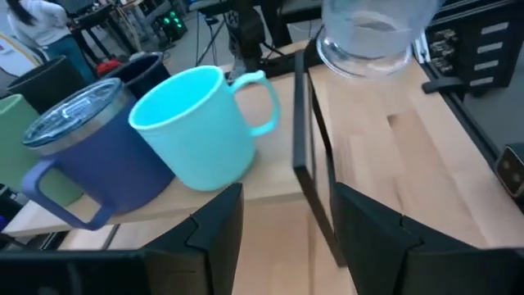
Question: Fingertips to the cyan mug seen at [196, 130], what's the distance?
(A) 1 centimeter (B) 5 centimeters (C) 11 centimeters (D) 3 centimeters
Answer: C

